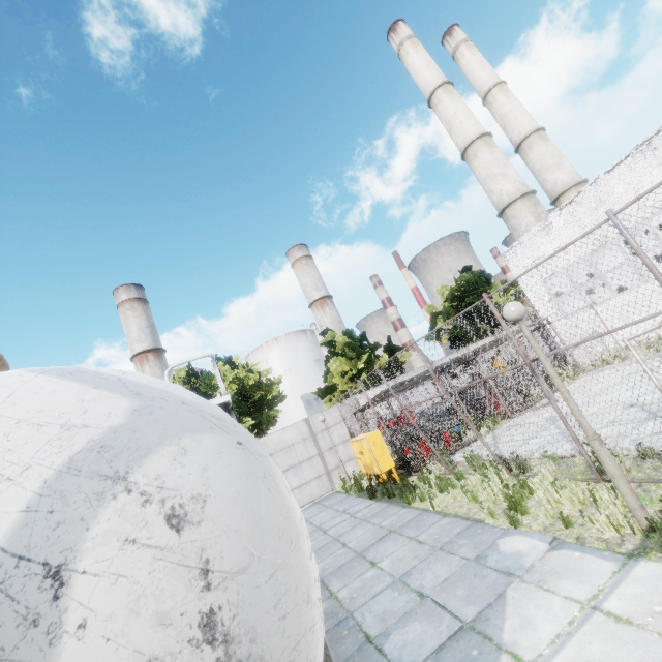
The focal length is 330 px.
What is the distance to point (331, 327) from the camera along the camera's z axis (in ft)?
231

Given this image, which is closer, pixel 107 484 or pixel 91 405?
pixel 107 484

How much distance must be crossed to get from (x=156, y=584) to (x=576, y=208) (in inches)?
831

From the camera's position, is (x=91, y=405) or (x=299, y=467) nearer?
(x=91, y=405)

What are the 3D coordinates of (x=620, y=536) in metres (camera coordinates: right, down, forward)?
(3.95, 2.80, 4.52)

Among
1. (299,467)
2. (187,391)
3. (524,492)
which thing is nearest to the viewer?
(187,391)

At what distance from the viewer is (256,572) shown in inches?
63.3

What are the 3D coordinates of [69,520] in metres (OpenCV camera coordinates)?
(-1.02, 0.74, 1.29)

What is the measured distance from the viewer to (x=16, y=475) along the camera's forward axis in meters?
1.34

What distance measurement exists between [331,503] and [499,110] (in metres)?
36.3

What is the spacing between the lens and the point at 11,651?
3.40 ft

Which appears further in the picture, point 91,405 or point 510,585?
point 510,585

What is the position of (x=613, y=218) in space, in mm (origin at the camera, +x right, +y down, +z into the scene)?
(4086, -1621, 4781)

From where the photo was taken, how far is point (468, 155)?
27.4 metres

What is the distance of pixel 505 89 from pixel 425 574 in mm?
39392

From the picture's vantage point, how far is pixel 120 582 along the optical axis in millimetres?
1248

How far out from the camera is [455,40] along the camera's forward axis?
108 ft

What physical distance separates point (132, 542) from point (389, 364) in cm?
2016

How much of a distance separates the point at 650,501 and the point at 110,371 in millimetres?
7174

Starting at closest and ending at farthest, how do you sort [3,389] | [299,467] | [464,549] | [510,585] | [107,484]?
[107,484], [3,389], [510,585], [464,549], [299,467]

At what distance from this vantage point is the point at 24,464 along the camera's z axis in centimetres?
138

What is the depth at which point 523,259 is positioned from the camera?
771 inches

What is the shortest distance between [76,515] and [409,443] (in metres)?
12.2
